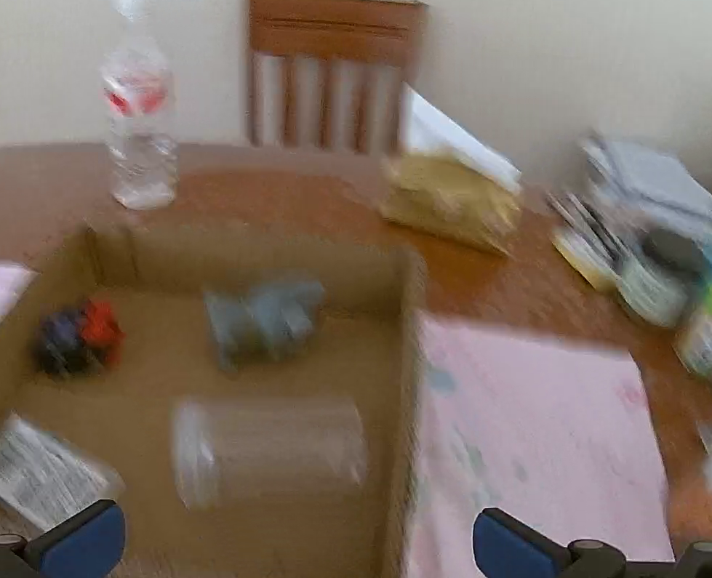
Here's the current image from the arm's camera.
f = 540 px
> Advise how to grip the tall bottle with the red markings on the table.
Grip it gently around the middle and keep it upright, since thin plastic can be squeezed out of shape.
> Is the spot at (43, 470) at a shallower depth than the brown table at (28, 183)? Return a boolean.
True
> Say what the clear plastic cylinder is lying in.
It is lying in the open cardboard box.
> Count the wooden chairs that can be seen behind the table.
One chair
